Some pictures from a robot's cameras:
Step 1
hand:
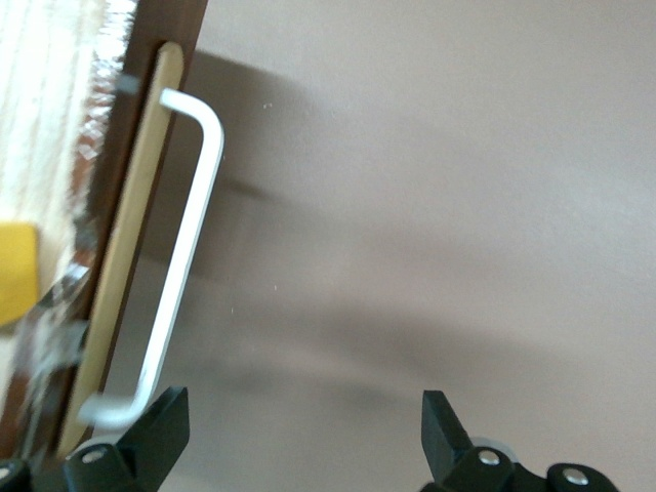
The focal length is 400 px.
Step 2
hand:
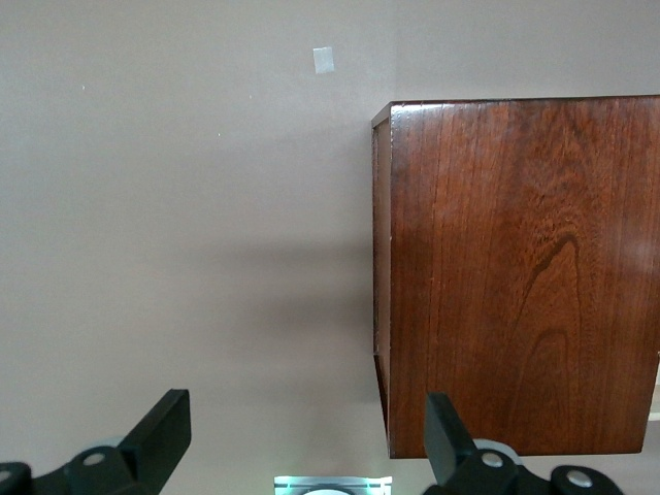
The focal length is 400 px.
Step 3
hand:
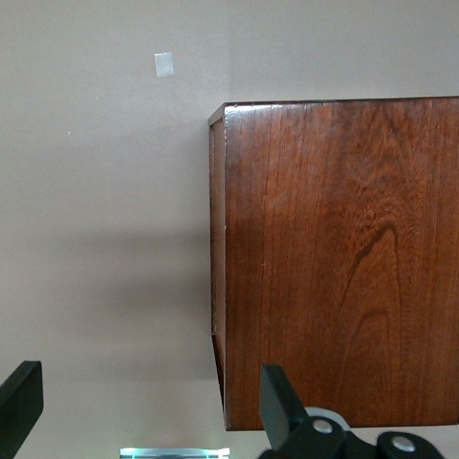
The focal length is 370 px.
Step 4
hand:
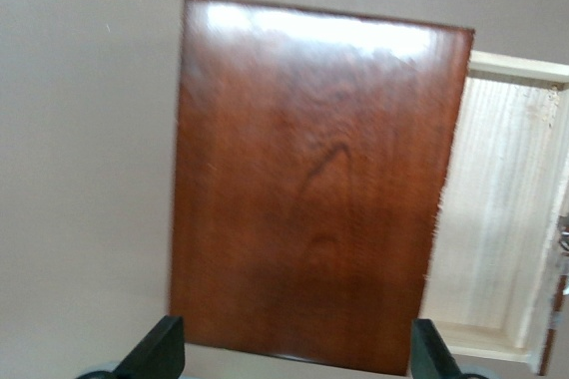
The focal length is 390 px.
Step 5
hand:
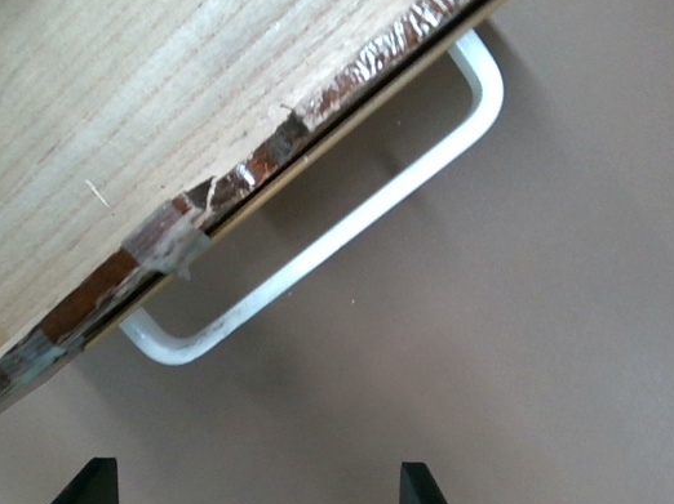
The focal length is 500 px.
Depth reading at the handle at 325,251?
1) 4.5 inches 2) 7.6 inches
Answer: 2
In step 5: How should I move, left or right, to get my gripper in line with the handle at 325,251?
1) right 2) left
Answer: 1
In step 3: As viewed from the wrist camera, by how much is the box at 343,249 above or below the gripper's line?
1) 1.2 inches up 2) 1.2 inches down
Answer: 1
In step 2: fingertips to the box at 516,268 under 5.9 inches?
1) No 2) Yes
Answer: 1
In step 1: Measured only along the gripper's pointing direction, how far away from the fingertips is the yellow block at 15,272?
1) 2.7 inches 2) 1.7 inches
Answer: 2
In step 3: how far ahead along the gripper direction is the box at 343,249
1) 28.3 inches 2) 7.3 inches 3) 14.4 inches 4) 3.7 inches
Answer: 2
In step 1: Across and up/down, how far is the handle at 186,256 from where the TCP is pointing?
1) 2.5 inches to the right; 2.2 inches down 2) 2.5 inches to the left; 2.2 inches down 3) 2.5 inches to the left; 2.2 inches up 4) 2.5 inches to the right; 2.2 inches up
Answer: 3
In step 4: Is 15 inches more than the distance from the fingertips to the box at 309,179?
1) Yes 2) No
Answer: 1
